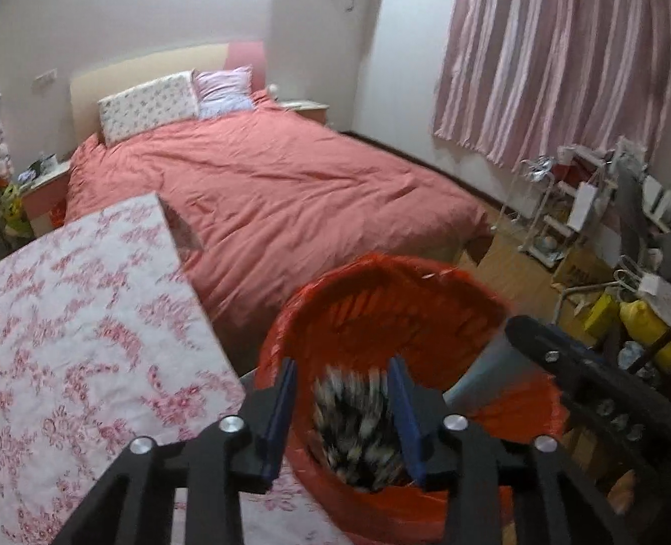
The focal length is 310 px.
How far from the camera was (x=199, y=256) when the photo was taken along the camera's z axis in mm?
672

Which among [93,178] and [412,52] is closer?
[93,178]

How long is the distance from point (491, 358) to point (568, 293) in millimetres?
1710

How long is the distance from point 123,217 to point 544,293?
180.9 centimetres

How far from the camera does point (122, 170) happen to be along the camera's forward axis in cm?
110.6

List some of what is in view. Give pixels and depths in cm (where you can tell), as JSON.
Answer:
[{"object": "black-and-white patterned wrapper", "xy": [355, 430]}, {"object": "thin glossy orange-red plastic bag", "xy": [396, 310], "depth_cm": 34.7}, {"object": "table", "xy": [70, 317]}]

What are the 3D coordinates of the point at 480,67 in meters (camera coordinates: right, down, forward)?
(1.037, -1.531, 1.710)

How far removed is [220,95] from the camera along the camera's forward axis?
5.810 feet

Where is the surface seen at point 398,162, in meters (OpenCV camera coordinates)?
(0.269, -0.483, 1.271)

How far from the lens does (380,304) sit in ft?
1.114

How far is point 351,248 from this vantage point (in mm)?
755

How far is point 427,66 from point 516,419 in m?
2.714

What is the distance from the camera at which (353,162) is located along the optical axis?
1212 mm

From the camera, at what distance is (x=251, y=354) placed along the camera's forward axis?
24.90 inches

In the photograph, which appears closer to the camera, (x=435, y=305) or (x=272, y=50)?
(x=435, y=305)

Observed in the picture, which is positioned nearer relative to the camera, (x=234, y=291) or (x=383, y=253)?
(x=234, y=291)

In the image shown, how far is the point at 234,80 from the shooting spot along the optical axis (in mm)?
1824

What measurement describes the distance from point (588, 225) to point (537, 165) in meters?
0.482
